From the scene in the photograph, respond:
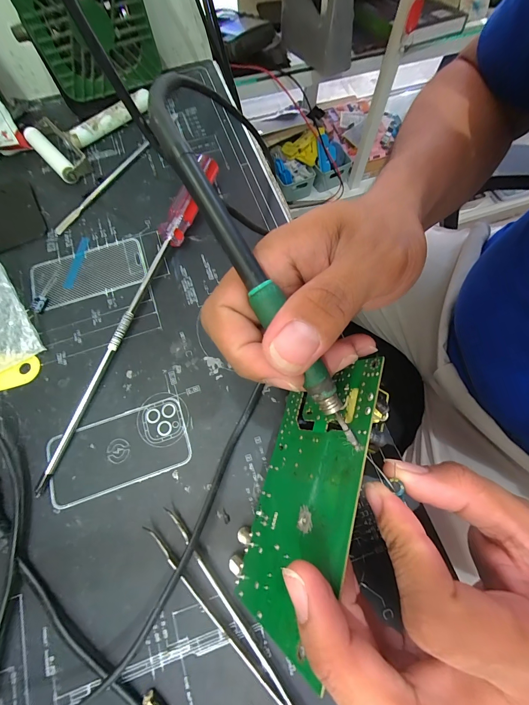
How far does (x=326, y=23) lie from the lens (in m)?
0.558

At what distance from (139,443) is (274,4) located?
1.093 meters

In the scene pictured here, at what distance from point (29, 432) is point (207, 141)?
0.295 metres

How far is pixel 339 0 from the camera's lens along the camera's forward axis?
1.658ft

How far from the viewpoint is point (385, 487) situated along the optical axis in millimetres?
132

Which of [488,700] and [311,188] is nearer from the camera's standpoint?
[488,700]

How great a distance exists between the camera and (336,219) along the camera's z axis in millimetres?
130

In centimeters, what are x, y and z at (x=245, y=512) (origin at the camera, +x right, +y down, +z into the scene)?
(-1.2, 9.9, 18.6)

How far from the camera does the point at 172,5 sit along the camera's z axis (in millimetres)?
279

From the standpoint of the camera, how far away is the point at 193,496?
0.189 meters

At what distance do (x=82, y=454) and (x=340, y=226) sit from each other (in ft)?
0.682

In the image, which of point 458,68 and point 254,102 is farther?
point 254,102

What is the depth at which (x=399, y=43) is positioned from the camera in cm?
58.6

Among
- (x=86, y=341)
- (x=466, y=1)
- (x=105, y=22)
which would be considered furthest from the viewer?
(x=466, y=1)

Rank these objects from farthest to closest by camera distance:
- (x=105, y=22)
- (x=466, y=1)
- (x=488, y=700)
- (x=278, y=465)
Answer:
1. (x=466, y=1)
2. (x=105, y=22)
3. (x=278, y=465)
4. (x=488, y=700)

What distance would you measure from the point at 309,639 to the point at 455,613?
1.87 inches

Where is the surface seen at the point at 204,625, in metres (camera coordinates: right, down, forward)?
(-0.034, 0.152, 0.168)

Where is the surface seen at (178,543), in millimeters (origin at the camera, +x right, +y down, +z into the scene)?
(-52, 115, 180)

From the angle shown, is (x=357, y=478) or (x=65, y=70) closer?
(x=357, y=478)

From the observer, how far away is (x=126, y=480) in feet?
0.632

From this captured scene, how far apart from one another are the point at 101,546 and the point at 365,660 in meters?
0.160

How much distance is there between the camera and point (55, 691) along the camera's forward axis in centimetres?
15.9

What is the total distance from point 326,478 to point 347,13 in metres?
0.775
